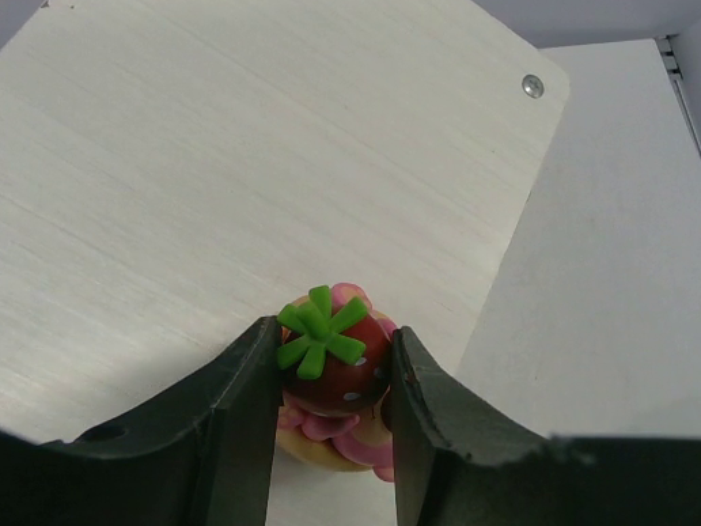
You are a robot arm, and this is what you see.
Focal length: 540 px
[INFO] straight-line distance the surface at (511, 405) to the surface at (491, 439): 57 cm
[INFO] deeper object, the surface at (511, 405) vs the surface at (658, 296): the surface at (658, 296)
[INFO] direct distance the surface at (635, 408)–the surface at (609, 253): 20 cm
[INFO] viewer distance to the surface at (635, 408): 65 cm
